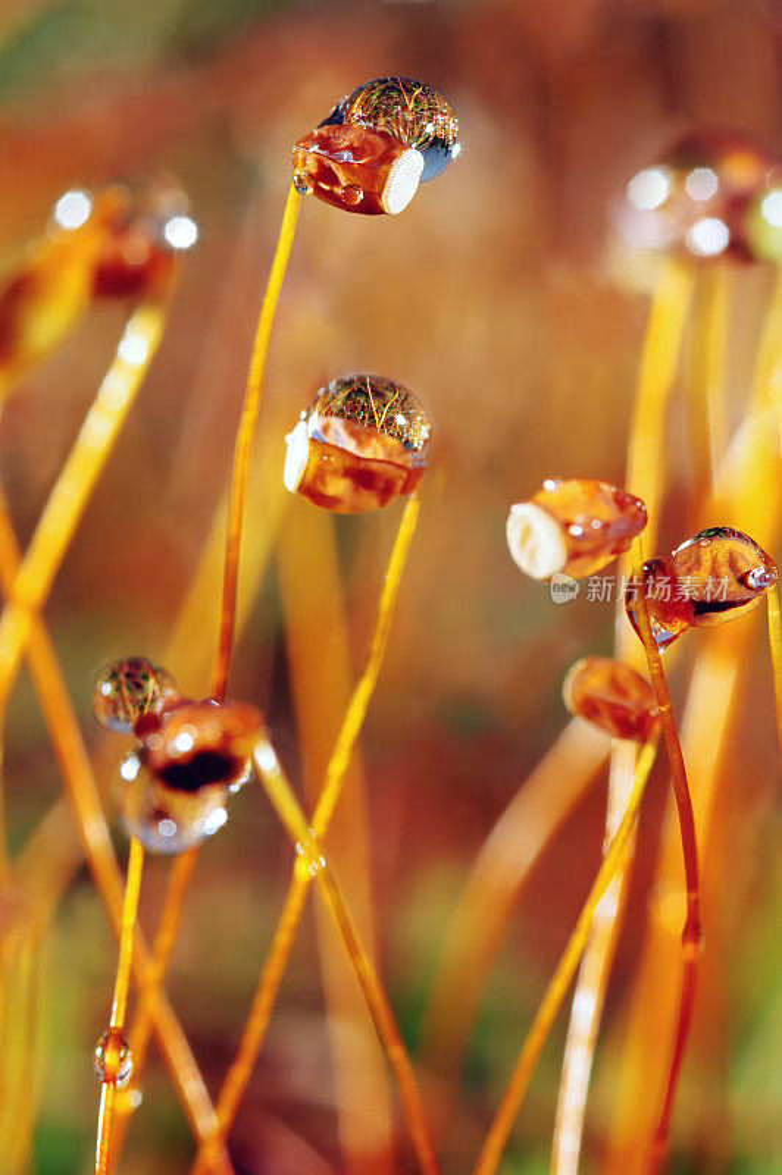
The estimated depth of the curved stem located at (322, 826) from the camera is 3.0 centimeters.
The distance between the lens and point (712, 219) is 3.3 centimeters.
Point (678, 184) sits 3.4 centimeters from the camera.
